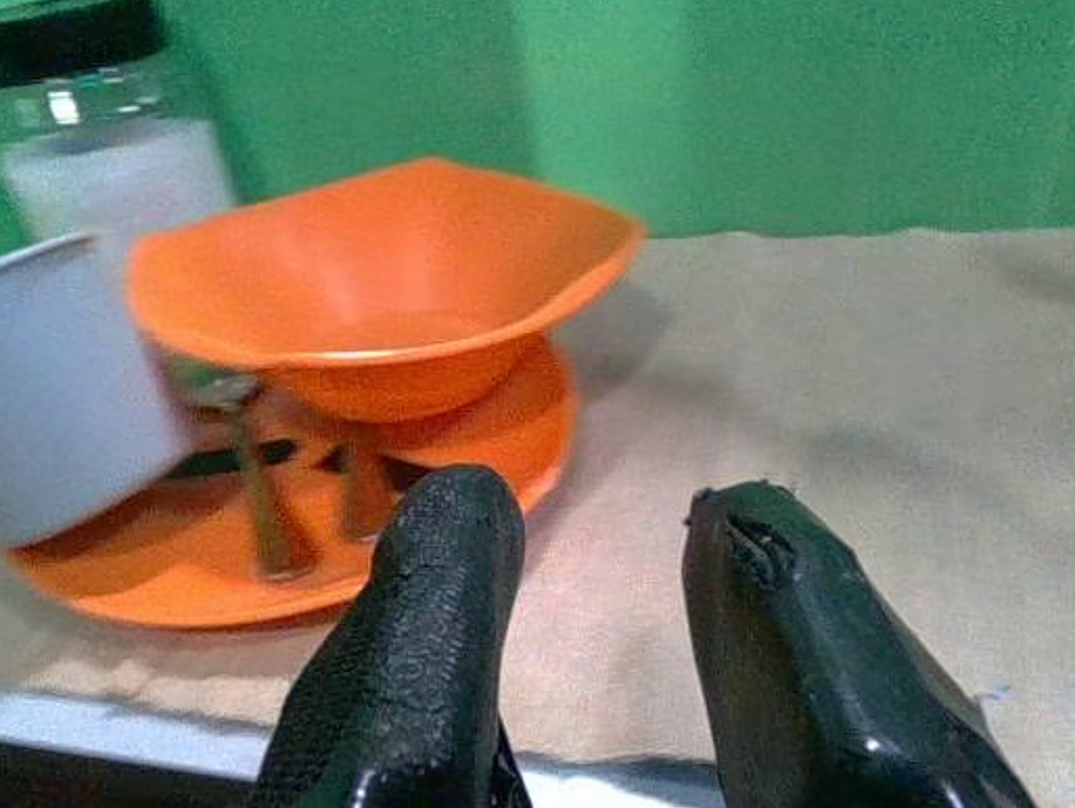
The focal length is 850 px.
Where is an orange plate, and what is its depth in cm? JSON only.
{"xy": [164, 559], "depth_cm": 28.4}
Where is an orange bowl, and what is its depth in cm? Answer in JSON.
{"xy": [387, 294], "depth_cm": 38.0}
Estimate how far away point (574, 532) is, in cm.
28.1
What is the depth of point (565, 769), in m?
0.21
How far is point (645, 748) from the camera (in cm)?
21.6
